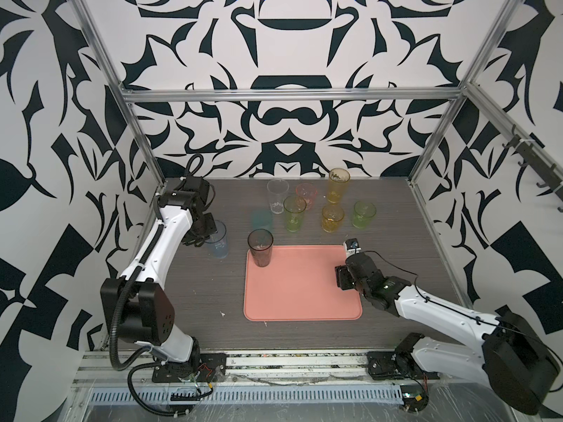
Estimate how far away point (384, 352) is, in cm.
77.2
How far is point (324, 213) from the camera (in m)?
1.009
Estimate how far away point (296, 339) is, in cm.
81.2
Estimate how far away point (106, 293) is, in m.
0.430
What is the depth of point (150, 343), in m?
0.465
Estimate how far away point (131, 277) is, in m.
0.434
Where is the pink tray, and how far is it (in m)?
(298, 283), 0.936 m
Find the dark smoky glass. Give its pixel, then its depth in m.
(260, 242), 0.876 m
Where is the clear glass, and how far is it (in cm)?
(277, 193), 104.5 cm
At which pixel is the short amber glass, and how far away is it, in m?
(330, 212), 1.012 m
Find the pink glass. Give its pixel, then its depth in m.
(308, 196), 1.160 m
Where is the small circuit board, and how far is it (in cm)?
(414, 398), 71.7 cm
